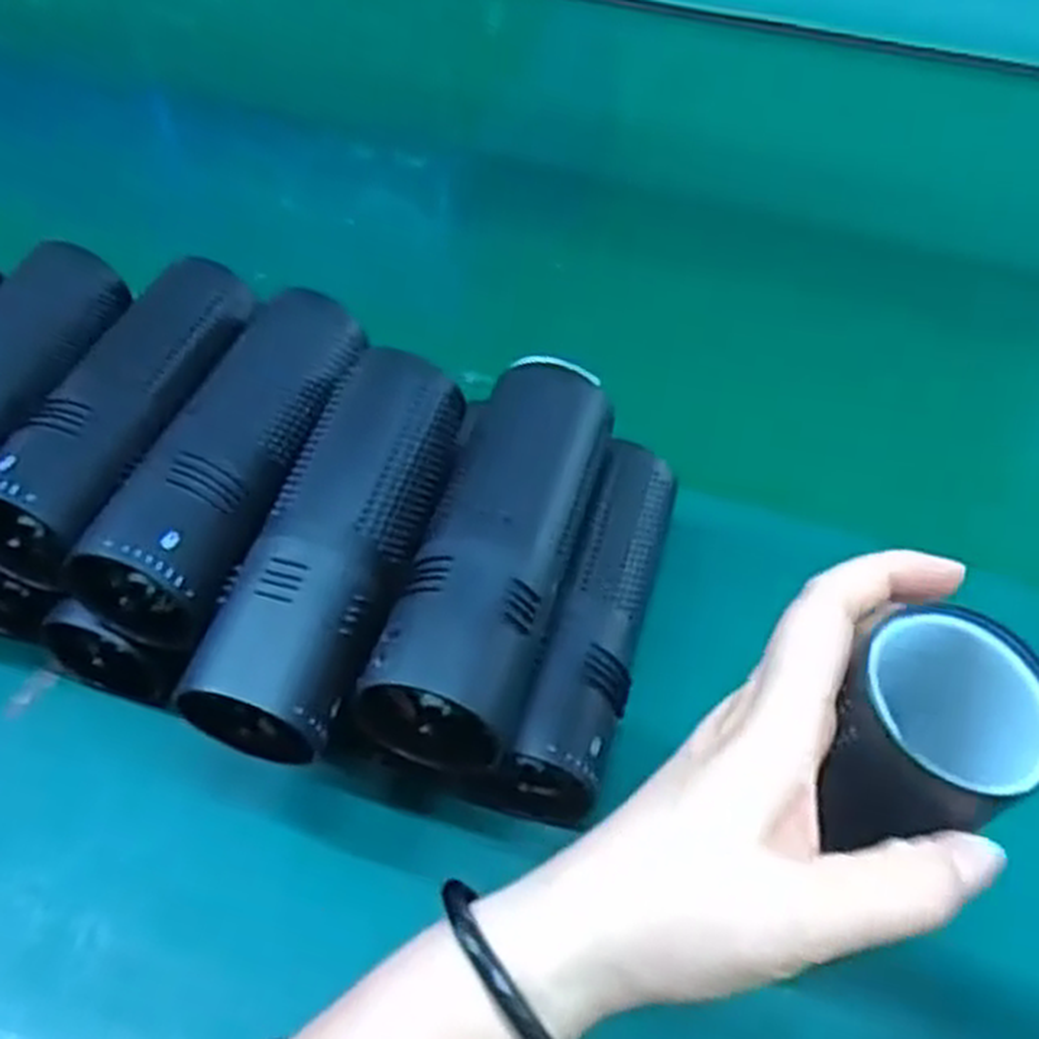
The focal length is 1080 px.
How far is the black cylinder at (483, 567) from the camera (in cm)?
41.8
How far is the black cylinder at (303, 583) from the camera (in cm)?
41.4
